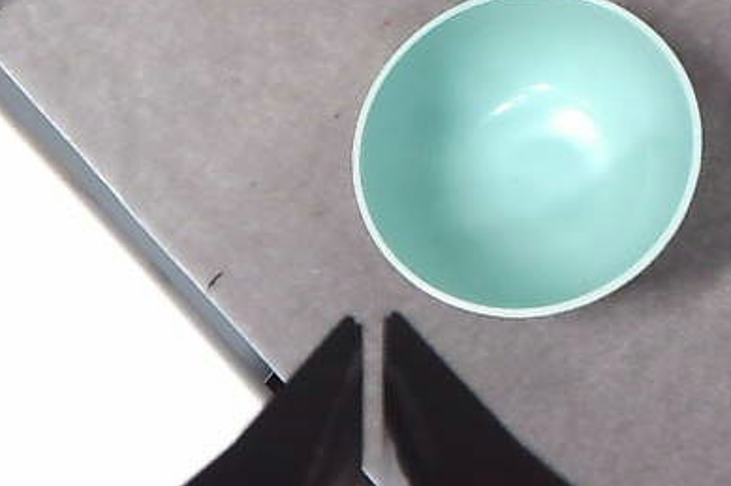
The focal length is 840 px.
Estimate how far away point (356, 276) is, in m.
0.357
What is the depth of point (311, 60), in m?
0.401
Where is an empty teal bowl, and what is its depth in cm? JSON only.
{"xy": [527, 149], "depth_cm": 34.6}
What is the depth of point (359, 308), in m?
0.352
